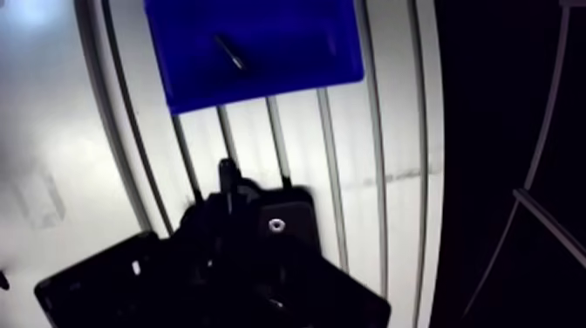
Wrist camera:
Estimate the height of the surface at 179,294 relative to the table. 24.5 cm
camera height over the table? 31.5 cm
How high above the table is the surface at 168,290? 24.4 cm
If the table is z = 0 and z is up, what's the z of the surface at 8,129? 0.0 cm
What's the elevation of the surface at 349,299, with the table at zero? 24.2 cm
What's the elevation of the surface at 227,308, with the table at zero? 25.1 cm
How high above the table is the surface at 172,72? 2.1 cm
